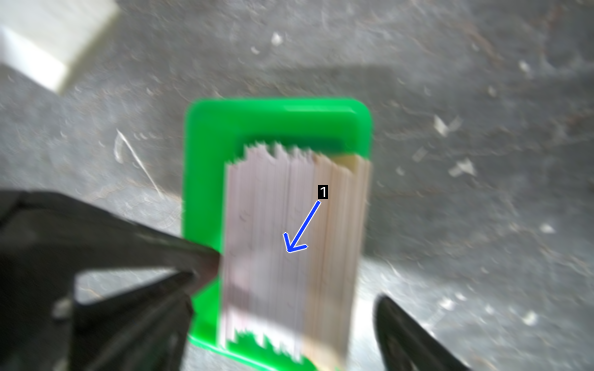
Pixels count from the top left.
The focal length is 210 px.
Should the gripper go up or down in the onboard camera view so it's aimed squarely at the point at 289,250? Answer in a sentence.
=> To aim directly at the point at 289,250, the end effector must shift, in its own camera frame, up.
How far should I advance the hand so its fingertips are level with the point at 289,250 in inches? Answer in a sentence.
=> To be level with the point at 289,250, the gripper must still advance 0.3 inches.
